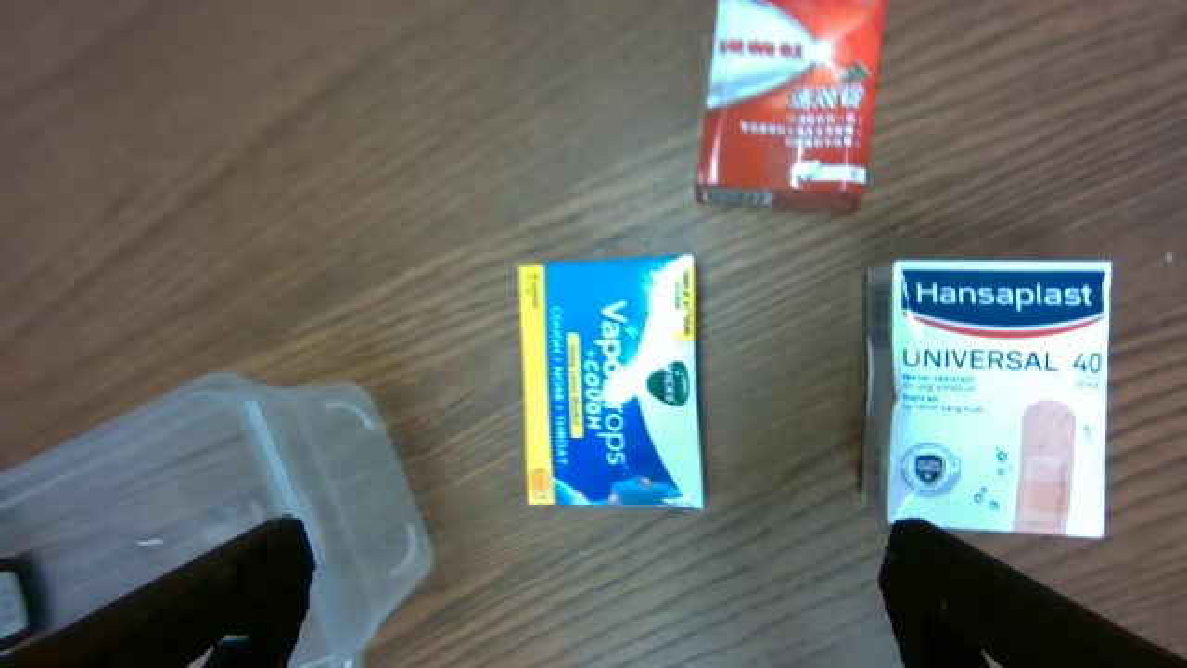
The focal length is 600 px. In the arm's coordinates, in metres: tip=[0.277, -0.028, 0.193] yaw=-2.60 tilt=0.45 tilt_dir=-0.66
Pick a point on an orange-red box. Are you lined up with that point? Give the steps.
Orange-red box: pixel (798, 47)
Where the gripper would land: (655, 405)
Gap right in the image ≈ 0.058 m
Gap up in the image ≈ 0.155 m
Image right, in the arm's axes = (cos(yaw), sin(yaw)) = (cos(-2.60), sin(-2.60)) = (-0.857, -0.516)
Image up, in the arm's axes = (-sin(yaw), cos(yaw)) = (0.516, -0.857)
Move = gap right * image right + gap up * image up = 0.058 * (-0.857, -0.516) + 0.155 * (0.516, -0.857) = (0.030, -0.163) m
Goal = tip + move = (0.277, -0.028) + (0.030, -0.163) = (0.307, -0.191) m
Distance to move = sqrt(0.030^2 + (-0.163)^2) = 0.166 m
Lined up (within 0.02 m)? 0.166 >= 0.02, so no
